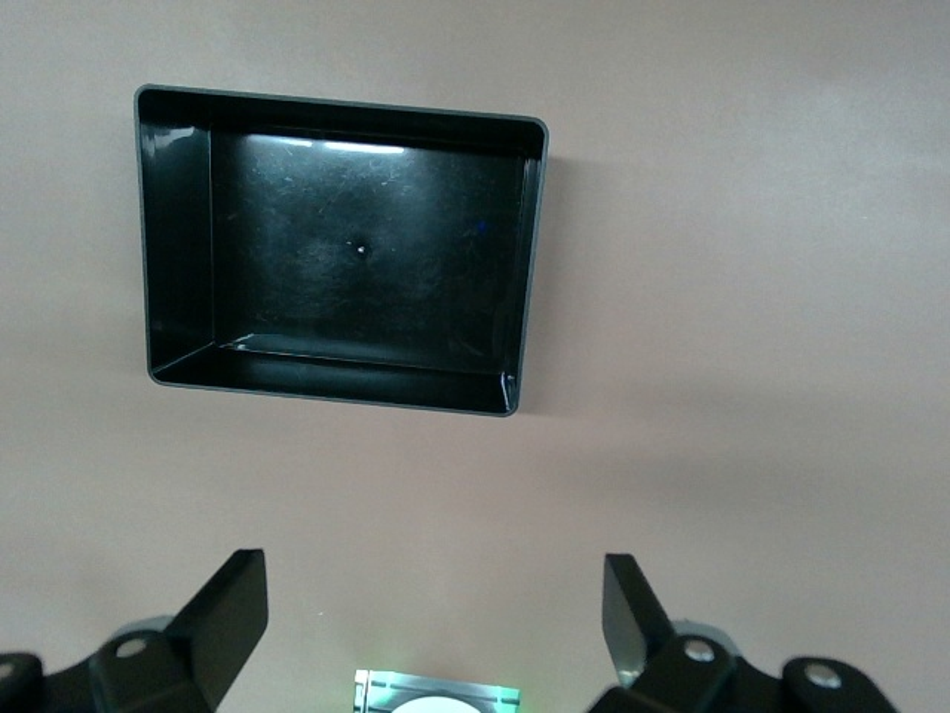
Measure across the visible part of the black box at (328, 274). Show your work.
Real size: about 24.3 cm
Edges: (318, 397), (343, 102)
Apparent size = sqrt((343 - 318)^2 + (397 - 102)^2) = 296 px
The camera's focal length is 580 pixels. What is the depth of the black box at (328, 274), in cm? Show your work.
Depth = focal length * real size / apparent size = 580 * 24.3 / 296 = 47.6 cm
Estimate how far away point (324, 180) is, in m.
0.544
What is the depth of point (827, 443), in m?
0.594
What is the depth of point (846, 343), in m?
0.569
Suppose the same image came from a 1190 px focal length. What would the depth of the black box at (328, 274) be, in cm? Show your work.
Depth = focal length * real size / apparent size = 1190 * 24.3 / 296 = 97.7 cm
